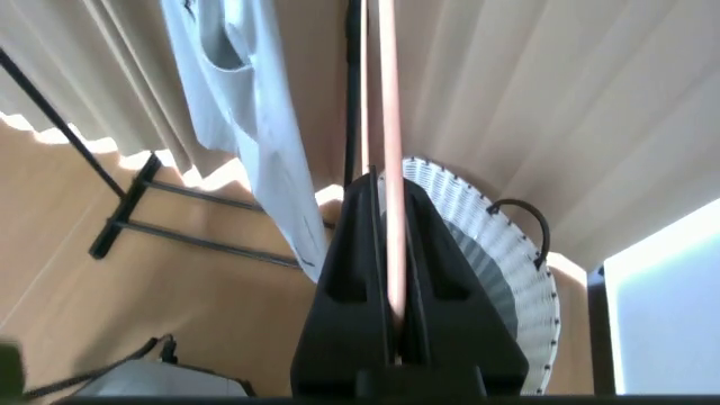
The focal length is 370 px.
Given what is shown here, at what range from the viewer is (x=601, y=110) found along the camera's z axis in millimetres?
733

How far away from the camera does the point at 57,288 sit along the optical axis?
1.088 meters

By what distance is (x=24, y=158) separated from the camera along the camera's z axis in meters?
1.296

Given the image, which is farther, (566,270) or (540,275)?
(566,270)

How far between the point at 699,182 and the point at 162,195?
1.481 meters

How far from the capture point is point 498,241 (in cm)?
77.3

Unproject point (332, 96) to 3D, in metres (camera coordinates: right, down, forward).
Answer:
(-0.063, -0.266, 0.883)

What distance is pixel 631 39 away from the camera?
621 mm

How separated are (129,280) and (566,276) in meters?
1.358

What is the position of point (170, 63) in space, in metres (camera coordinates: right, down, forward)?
(-0.475, -0.362, 0.916)

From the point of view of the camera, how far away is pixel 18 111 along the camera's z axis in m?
1.252

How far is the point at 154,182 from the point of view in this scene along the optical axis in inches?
50.00

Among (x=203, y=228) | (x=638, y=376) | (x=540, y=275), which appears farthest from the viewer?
(x=203, y=228)

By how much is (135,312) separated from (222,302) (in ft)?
0.817

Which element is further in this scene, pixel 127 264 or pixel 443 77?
pixel 127 264

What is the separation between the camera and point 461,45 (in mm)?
705

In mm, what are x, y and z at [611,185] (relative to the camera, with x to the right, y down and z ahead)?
(606, -52, 870)

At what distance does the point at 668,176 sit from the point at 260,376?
3.637 feet

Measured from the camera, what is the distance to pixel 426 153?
1.012m

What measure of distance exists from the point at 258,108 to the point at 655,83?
27.57 inches

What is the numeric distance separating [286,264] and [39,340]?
707mm

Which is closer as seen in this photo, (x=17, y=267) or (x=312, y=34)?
(x=312, y=34)

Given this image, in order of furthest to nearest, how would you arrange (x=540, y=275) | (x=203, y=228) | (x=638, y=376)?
(x=203, y=228) > (x=638, y=376) > (x=540, y=275)
